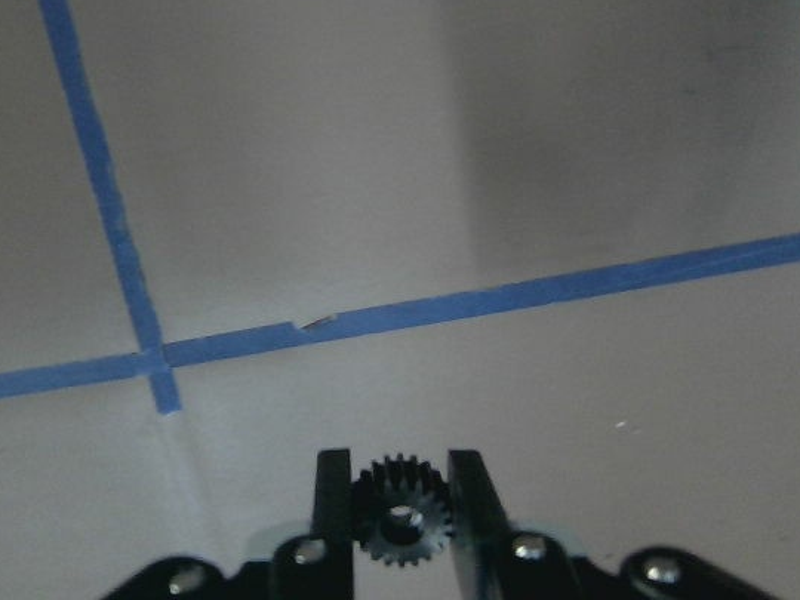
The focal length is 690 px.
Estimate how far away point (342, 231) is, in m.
0.242
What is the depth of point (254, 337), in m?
0.253
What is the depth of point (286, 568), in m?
0.110
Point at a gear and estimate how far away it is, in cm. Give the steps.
Pixel: (399, 497)
Edge pixels: (398, 457), (406, 561)
Span in the image = √((406 − 398)² + (561 − 457)²) = 104 px
True span ≈ 2.1 cm
Depth = focal length × true span ÷ span in the image = 690 × 2.1 ÷ 104 = 13.9 cm
